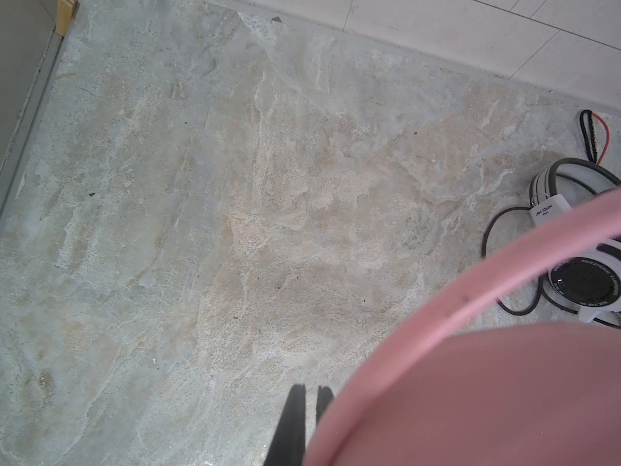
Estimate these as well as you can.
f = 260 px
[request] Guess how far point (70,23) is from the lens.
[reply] Approx. 34.6 centimeters
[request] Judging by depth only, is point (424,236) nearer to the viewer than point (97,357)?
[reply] No
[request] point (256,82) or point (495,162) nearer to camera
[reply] Point (256,82)
